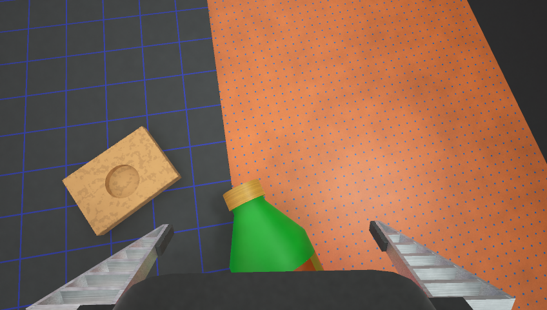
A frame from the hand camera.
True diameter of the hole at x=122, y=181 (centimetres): 2.9 centimetres
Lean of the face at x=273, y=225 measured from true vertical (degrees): 50 deg
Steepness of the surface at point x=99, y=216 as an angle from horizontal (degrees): 0 deg
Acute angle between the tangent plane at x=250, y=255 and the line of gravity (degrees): 55 deg
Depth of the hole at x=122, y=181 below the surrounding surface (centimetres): 0.6 centimetres
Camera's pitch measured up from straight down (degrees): 12 deg
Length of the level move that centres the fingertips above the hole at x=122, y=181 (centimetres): 13.0 centimetres
